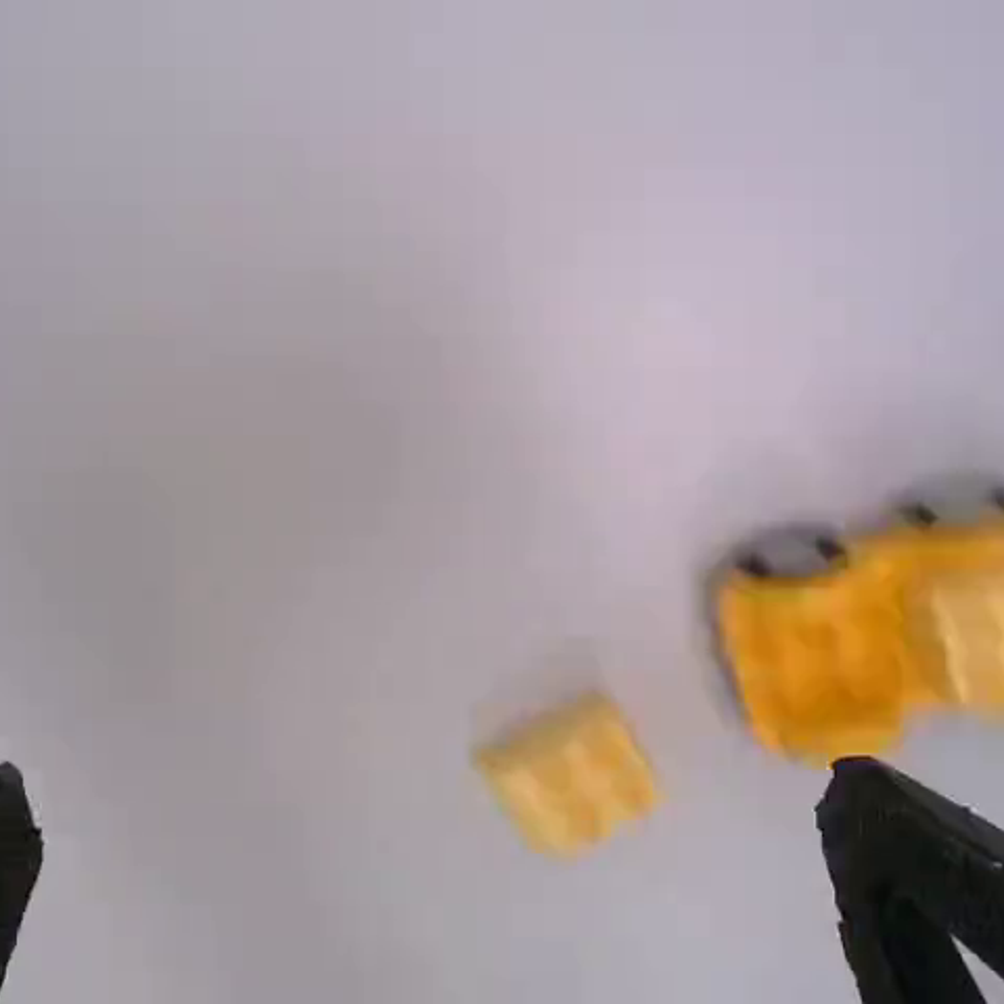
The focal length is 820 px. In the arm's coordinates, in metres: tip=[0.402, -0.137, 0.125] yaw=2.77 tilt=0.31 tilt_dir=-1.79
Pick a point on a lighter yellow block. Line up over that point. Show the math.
Lighter yellow block: at (998, 634)
Where the gripper would land: (456, 552)
Gap right in the picture ≈ 0.139 m
Gap up in the picture ≈ -0.016 m
Picture right, in the arm's axes = (cos(yaw), sin(yaw)) = (cos(2.77), sin(2.77)) = (-0.932, 0.363)
Picture up, in the arm's axes = (-sin(yaw), cos(yaw)) = (-0.363, -0.932)
Move = gap right · picture right + gap up · picture up = 0.139 · (-0.932, 0.363) + (-0.016) · (-0.363, -0.932) = (-0.124, 0.065) m
Target = tip + move = (0.402, -0.137) + (-0.124, 0.065) = (0.278, -0.072) m
Length of the move = √((-0.124)² + 0.065²) = 0.140 m
Lined up before moving (within 0.02 m)? 0.140 ≥ 0.02, so no
